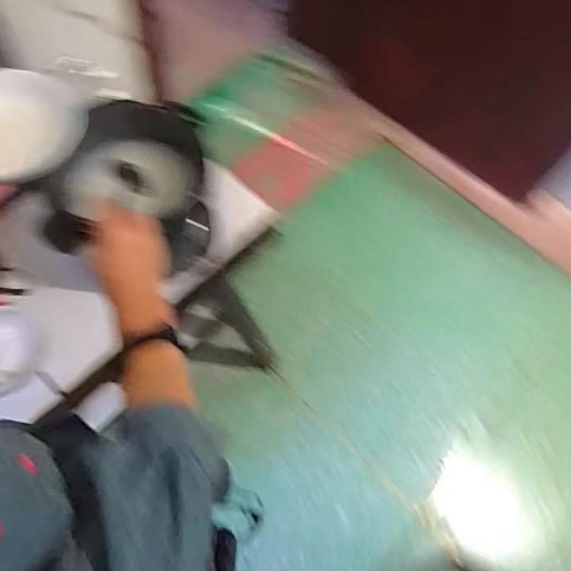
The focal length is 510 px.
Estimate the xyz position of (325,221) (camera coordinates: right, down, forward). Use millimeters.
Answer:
(129, -211, 1665)

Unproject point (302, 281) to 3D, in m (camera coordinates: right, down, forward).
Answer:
(0.052, -0.016, 1.587)

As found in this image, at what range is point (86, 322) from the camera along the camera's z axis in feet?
2.914

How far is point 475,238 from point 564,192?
0.304 m

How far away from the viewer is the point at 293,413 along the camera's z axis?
1405 millimetres

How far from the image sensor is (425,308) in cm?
156.3

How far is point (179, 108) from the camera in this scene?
83.7cm

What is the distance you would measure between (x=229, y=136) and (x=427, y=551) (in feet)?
4.460

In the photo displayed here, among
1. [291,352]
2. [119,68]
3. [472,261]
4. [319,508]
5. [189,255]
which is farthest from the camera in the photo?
[472,261]

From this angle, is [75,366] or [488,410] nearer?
[75,366]

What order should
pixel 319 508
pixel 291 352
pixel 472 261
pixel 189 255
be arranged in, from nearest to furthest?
pixel 189 255, pixel 319 508, pixel 291 352, pixel 472 261

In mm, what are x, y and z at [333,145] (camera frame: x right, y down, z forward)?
(165, -482, 1751)

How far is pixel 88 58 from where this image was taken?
95.0 cm

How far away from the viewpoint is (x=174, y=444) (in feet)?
1.181

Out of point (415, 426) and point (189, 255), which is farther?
point (415, 426)

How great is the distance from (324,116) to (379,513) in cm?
125.9

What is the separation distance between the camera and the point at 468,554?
4.228 feet

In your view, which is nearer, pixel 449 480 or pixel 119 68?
pixel 119 68

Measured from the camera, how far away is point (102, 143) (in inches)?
33.01

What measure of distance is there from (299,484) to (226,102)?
1257mm

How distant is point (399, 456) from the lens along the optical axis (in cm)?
141.4

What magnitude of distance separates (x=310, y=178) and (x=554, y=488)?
111.8 centimetres

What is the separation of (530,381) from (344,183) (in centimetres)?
82.0
